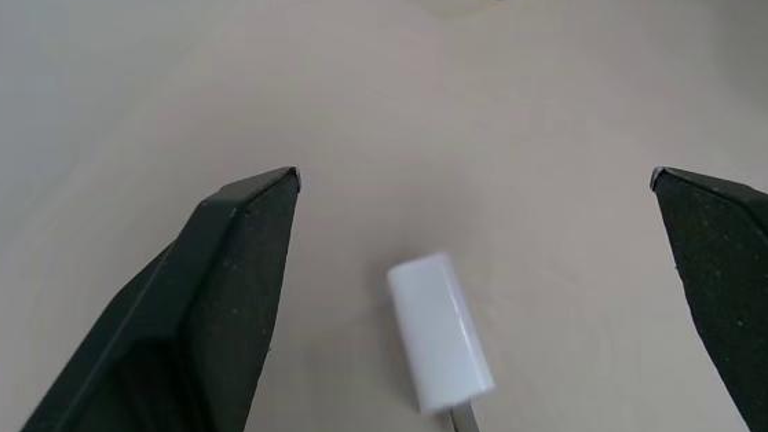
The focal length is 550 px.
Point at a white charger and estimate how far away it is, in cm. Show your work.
Position in the image: (441, 335)
Endpoints: (410, 368), (482, 349)
Size in pixels = √((482 - 410)² + (368 - 349)²) = 74 px
Actual size ≈ 2.4 cm
Distance = focal length · actual size / size in pixels = 550 · 2.4 / 74 = 17.8 cm
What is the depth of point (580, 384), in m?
0.198
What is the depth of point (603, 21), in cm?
28.8
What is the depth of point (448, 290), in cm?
18.4
